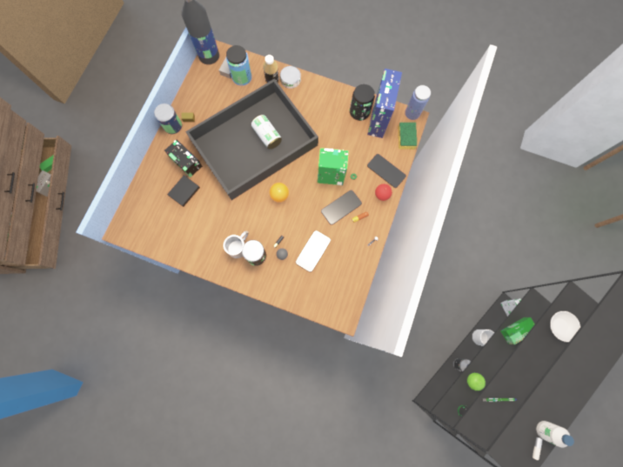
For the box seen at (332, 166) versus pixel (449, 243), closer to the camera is the box seen at (332, 166).
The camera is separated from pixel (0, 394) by one hundred sixty-seven centimetres.
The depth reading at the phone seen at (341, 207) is one hundred forty-nine centimetres.
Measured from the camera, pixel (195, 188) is one hundred forty-eight centimetres away.
